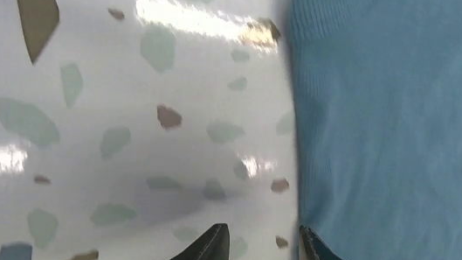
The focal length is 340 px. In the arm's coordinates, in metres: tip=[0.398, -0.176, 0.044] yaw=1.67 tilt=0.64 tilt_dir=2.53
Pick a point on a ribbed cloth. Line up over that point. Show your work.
Ribbed cloth: at (424, 60)
Where the gripper would land: (240, 206)
Offset right in the picture ~ 0.111 m
Offset up in the picture ~ 0.069 m
Picture right, in the arm's axes = (cos(yaw), sin(yaw)) = (cos(1.67), sin(1.67)) = (-0.099, 0.995)
Picture up, in the arm's axes = (-sin(yaw), cos(yaw)) = (-0.995, -0.099)
Move = offset right * picture right + offset up * picture up = 0.111 * (-0.099, 0.995) + 0.069 * (-0.995, -0.099) = (-0.080, 0.104) m
Goal = tip + move = (0.398, -0.176) + (-0.080, 0.104) = (0.318, -0.072) m
Length of the move = sqrt((-0.080)**2 + 0.104**2) = 0.131 m
Already lined up (within 0.02 m)? 0.131 >= 0.02, so no
